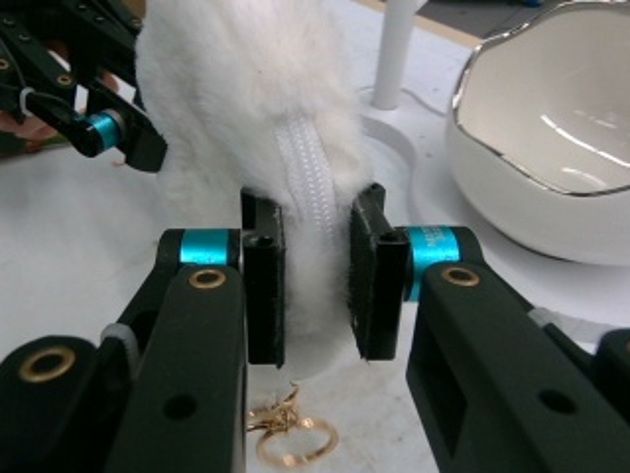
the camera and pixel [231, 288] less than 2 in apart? No.
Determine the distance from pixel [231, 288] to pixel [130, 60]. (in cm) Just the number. 17.3
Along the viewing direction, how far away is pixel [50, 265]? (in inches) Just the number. 9.0
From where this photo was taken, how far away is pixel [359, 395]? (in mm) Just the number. 183
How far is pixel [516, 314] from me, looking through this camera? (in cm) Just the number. 6.7
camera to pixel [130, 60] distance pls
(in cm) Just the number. 19.6
